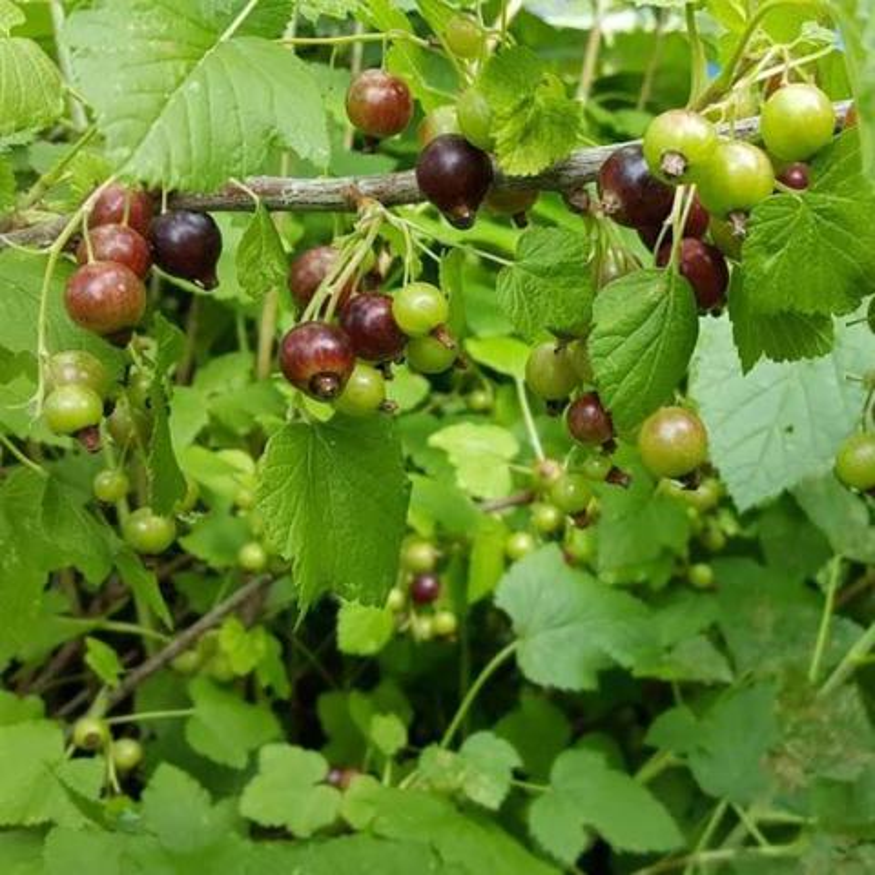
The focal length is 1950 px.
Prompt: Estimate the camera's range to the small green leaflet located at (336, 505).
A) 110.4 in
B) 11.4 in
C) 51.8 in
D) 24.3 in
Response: B

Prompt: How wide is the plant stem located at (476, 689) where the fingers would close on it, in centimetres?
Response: 0.2 cm

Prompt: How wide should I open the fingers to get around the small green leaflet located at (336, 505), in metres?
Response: 0.022 m

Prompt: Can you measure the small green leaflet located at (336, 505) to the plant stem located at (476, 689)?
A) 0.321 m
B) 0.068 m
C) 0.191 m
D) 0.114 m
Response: C

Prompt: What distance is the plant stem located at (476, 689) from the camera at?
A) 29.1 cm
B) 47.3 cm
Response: B

